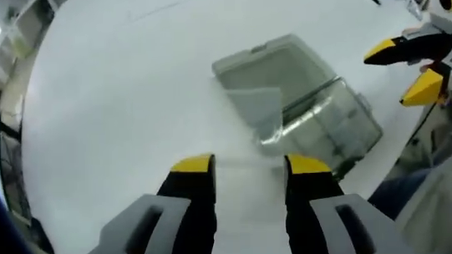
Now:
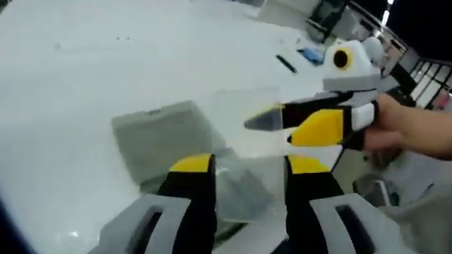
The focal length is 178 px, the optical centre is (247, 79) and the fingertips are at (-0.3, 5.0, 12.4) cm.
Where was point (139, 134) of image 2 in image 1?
[246, 74]
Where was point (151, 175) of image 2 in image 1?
[264, 116]
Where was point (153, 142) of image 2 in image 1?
[261, 80]
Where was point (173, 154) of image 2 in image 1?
[284, 90]
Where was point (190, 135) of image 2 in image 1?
[301, 69]
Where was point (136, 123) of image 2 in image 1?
[241, 63]
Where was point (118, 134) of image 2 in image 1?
[222, 78]
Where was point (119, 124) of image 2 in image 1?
[221, 68]
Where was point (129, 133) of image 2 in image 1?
[234, 75]
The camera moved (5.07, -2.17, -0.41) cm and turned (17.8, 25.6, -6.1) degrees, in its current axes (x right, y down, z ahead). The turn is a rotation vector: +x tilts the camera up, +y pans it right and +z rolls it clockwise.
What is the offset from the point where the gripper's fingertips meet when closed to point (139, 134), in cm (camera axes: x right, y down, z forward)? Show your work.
Same point in image 1: (246, 74)
Lens distortion: too large to triangulate
Depth by eye ≈ 24.1 cm
Right of the camera ≈ -17.5 cm
Down from the camera ≈ 8.8 cm
From the fingertips = (right, down, depth) - fingertips = (-17.5, 8.8, 24.1) - (-0.3, 5.0, 12.4) = (-17.2, 3.8, 11.7) cm
Would the fingertips close on that exact spot? no
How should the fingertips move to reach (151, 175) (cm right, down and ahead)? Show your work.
Same point in image 1: (264, 116)
Lens distortion: too large to triangulate
Depth by eye ≈ 19.3 cm
Right of the camera ≈ -13.2 cm
Down from the camera ≈ 13.3 cm
From the fingertips = (right, down, depth) - fingertips = (-13.2, 13.3, 19.3) - (-0.3, 5.0, 12.4) = (-12.9, 8.3, 6.9) cm
Would the fingertips close on that exact spot? no
